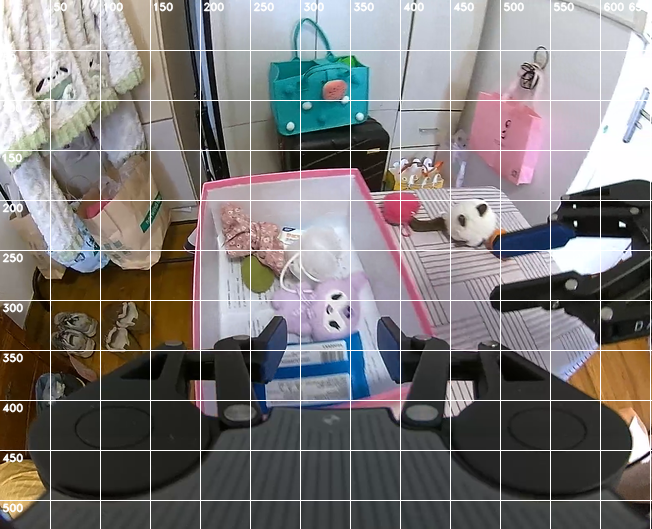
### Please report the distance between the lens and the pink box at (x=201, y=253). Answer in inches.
12.2in.

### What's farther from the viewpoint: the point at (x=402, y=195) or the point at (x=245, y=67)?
The point at (x=245, y=67).

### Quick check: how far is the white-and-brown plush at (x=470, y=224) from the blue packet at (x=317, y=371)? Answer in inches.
12.4in.

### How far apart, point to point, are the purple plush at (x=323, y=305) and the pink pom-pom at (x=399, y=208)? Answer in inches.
8.7in.

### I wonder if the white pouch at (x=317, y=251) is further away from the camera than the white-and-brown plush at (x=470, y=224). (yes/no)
No.

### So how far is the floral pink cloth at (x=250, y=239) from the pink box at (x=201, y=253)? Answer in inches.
3.0in.

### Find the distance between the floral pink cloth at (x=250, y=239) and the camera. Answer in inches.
14.7in.

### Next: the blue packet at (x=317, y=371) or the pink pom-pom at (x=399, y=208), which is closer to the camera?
The blue packet.

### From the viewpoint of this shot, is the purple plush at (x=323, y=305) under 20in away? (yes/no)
Yes.

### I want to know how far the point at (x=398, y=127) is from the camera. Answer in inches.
47.0in.

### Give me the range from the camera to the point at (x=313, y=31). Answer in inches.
31.0in.

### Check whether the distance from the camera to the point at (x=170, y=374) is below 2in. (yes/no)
No.

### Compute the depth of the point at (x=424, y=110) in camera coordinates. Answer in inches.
45.3in.

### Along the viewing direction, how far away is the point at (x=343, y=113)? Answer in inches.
35.0in.

